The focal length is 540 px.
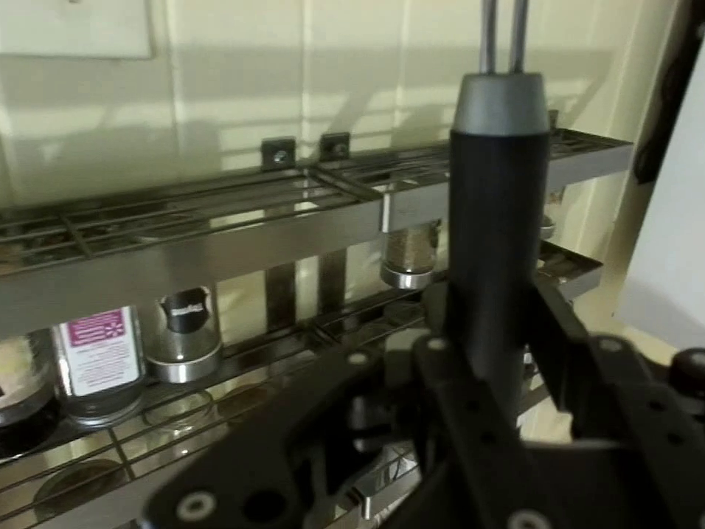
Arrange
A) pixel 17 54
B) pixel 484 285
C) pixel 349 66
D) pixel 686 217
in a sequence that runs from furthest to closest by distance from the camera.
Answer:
1. pixel 686 217
2. pixel 349 66
3. pixel 17 54
4. pixel 484 285

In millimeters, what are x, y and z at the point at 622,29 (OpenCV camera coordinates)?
(281, -245, 548)

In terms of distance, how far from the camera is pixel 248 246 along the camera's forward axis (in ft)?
0.91

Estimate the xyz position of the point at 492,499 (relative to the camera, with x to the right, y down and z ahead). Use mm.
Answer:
(19, 32, 72)

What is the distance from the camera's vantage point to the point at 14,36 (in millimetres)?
257

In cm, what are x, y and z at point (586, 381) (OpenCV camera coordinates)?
(5.4, 2.7, 12.0)

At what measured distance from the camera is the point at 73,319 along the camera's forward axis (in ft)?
0.79

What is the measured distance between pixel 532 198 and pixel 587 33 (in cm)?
47.3

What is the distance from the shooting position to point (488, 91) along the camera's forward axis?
0.418 feet

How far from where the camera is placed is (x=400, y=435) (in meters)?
0.12

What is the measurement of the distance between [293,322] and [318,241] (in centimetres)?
14.3

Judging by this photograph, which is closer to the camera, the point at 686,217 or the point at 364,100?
the point at 364,100

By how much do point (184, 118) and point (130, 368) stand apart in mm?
145

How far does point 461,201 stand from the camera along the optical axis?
139 mm

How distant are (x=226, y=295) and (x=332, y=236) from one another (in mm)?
112

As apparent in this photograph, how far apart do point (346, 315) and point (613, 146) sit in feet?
0.93

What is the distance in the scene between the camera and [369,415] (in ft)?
0.39

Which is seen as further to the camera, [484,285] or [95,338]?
[95,338]

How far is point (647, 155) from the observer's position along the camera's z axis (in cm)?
67.7

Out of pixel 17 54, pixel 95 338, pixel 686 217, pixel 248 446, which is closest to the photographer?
pixel 248 446

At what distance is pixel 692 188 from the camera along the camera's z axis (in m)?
0.58

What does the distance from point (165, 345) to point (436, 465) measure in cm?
25.6

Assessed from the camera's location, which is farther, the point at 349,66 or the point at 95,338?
the point at 349,66
